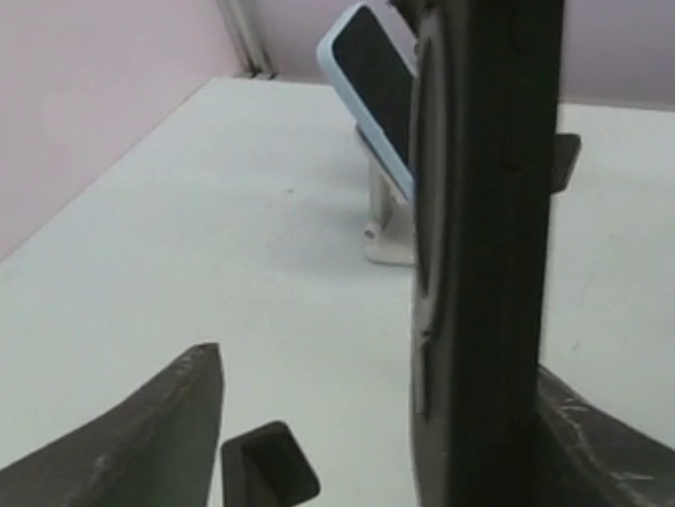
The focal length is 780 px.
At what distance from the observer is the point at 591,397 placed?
45.9 centimetres

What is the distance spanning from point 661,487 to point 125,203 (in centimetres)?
74.3

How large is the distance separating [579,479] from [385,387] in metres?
0.433

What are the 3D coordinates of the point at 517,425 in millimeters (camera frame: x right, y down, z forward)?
(24, 23, 102)

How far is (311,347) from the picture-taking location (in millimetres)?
556

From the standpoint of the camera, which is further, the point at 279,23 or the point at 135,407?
the point at 279,23

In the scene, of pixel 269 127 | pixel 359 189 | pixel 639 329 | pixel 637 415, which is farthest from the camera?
pixel 269 127

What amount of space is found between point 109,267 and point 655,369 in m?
0.463

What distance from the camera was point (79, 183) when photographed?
2.662 feet

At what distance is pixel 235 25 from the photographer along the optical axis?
93.8 centimetres

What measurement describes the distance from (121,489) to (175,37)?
2.814 ft

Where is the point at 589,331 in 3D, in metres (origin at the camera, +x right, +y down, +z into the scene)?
(0.162, 0.050, 0.496)

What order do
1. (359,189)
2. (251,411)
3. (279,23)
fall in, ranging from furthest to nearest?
(279,23) > (359,189) > (251,411)

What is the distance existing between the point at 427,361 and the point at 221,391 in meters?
0.032

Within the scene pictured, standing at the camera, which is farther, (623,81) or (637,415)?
(623,81)

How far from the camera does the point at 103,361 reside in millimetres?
606

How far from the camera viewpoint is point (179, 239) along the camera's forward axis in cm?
70.3

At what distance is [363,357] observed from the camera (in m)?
0.534

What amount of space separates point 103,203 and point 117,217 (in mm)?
37

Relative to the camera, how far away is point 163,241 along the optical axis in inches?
27.83

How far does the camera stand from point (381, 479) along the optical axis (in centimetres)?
45.9

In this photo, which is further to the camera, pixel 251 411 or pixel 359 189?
pixel 359 189

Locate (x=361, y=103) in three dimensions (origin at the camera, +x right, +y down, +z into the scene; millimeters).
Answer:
(16, -97, 503)
